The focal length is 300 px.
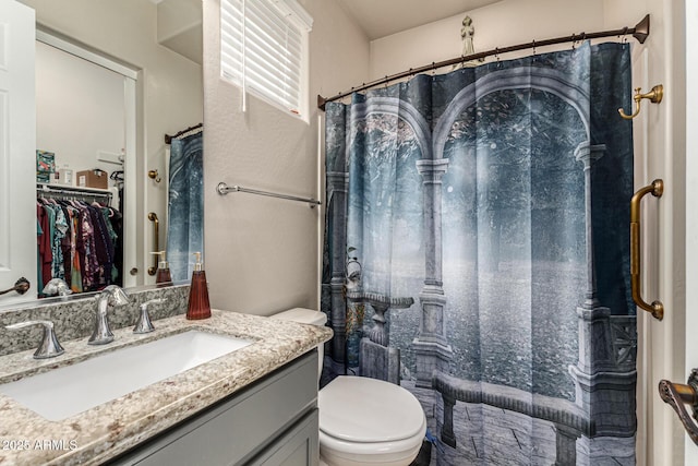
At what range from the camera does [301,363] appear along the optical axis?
836 mm

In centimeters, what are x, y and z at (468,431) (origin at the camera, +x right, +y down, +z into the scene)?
(57, 94, 144)

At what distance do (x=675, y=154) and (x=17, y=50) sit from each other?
1.92 metres

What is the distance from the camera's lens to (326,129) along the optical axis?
1805mm

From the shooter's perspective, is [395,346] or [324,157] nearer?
[395,346]

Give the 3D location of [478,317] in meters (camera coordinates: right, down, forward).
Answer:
(0.61, 0.39, 1.42)

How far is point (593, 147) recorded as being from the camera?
1.22 m

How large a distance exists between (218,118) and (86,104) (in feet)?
1.42

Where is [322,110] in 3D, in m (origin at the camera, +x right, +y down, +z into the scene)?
(-0.17, -0.76, 1.88)

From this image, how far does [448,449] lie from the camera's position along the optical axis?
4.86 ft

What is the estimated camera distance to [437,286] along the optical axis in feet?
4.95

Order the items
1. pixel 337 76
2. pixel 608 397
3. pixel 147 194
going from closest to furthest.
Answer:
pixel 147 194, pixel 608 397, pixel 337 76

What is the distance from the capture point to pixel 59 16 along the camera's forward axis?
812 millimetres

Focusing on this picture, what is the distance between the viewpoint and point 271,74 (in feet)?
5.06

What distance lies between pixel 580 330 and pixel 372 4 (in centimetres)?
222

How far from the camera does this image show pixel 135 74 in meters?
0.99

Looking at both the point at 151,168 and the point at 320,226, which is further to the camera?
the point at 320,226

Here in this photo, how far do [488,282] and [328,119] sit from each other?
124 centimetres

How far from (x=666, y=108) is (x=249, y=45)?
1667 millimetres

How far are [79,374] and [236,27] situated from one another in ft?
4.56

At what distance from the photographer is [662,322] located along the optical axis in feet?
3.56

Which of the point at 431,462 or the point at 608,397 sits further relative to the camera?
the point at 431,462

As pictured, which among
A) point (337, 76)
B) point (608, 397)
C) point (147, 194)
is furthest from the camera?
point (337, 76)
